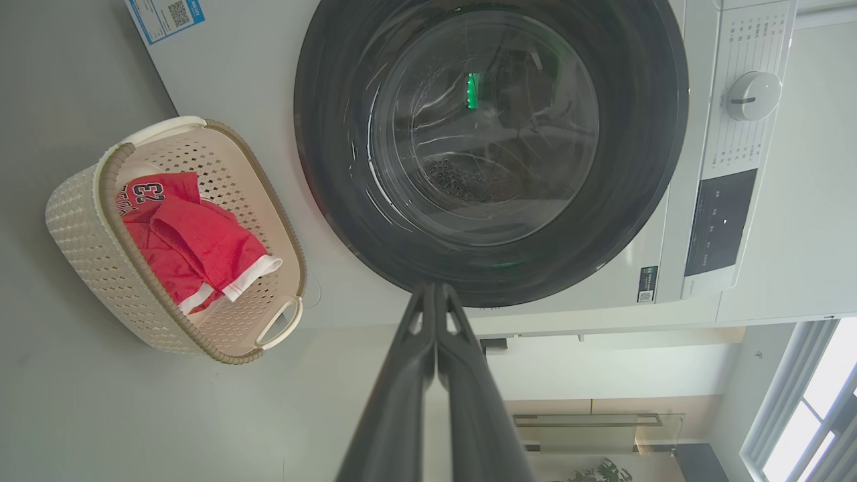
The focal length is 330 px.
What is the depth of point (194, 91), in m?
0.440
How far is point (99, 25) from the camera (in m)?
0.366
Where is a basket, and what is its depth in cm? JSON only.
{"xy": [88, 235], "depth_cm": 29.7}
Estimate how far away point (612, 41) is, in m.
0.359
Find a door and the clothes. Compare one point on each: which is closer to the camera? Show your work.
Door: pixel (489, 147), depth ~ 48.9 cm
Clothes: pixel (195, 242), depth ~ 37.0 cm
Compare the depths: 37.0 < 48.9
Closer: clothes
